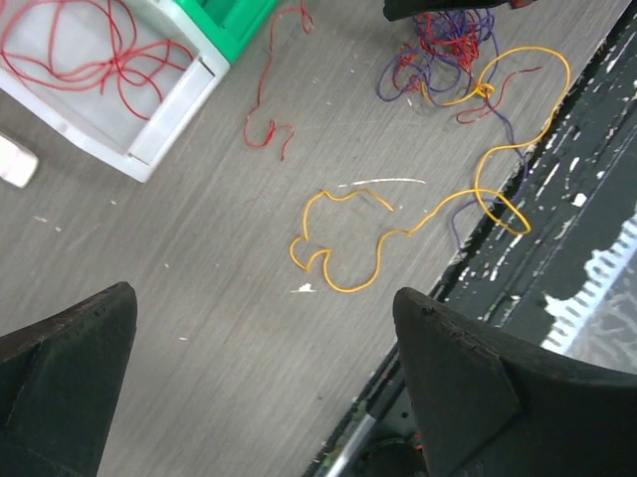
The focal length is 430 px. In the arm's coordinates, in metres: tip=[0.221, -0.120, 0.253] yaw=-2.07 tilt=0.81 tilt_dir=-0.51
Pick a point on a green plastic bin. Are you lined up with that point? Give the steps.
Green plastic bin: pixel (228, 20)
Where the gripper would land if lowered straight down: (264, 245)
Gap right in the image ≈ -0.027 m
Gap up in the image ≈ 0.174 m
Image right, in the arm's axes = (cos(yaw), sin(yaw)) = (cos(-2.07), sin(-2.07)) = (-0.479, -0.878)
Image up, in the arm's axes = (-sin(yaw), cos(yaw)) = (0.878, -0.479)
Move = gap right × image right + gap up × image up = -0.027 × (-0.479, -0.878) + 0.174 × (0.878, -0.479) = (0.166, -0.060) m
Goal = tip + move = (0.221, -0.120) + (0.166, -0.060) = (0.387, -0.180) m
Distance to move = √(0.166² + (-0.060)²) = 0.177 m
Lined up (within 0.02 m)? 0.177 ≥ 0.02, so no
